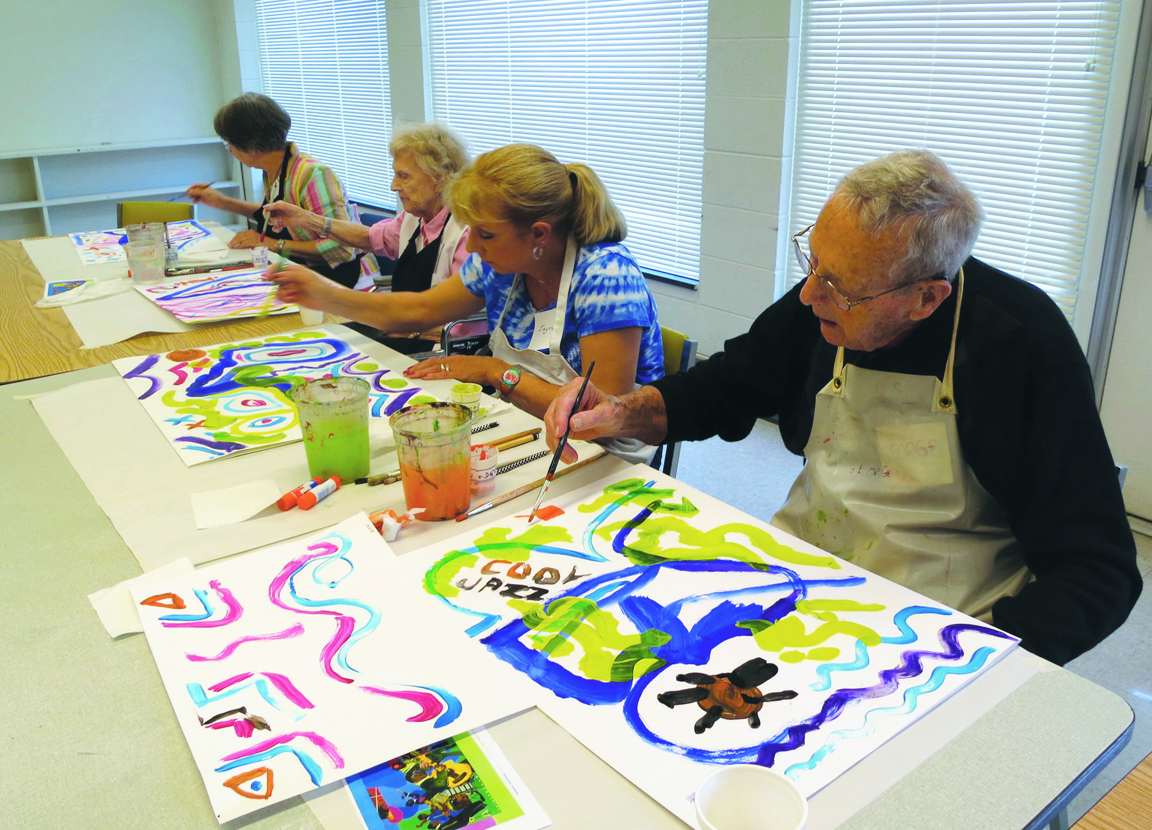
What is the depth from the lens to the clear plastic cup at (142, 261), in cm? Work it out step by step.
Edge pixels: (144, 240), (144, 282)
Real span across the line of sight ≈ 12.7 cm
Span in the image = 282 − 240 = 42 px
Focal length ≈ 860 px
Distance from the camera = focal length × real span / span in the image = 860 × 12.7 / 42 = 260.0 cm
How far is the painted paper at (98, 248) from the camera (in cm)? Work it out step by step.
Edge pixels: (74, 245), (127, 241)
Real span across the line of sight ≈ 20.1 cm
Span in the image = √((127 − 74)² + (245 − 241)²) = 53 px
Distance from the camera = focal length × real span / span in the image = 860 × 20.1 / 53 = 326.2 cm
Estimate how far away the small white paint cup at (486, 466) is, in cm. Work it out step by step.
Edge pixels: (485, 444), (481, 494)
Real span across the line of sight ≈ 7.7 cm
Span in the image = √((485 − 481)² + (494 − 444)²) = 50 px
Distance from the camera = focal length × real span / span in the image = 860 × 7.7 / 50 = 132.4 cm
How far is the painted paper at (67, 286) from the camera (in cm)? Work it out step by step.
Edge pixels: (44, 286), (87, 280)
Real span across the line of sight ≈ 13.0 cm
Span in the image = √((87 − 44)² + (286 − 280)²) = 43 px
Distance from the camera = focal length × real span / span in the image = 860 × 13.0 / 43 = 260.0 cm
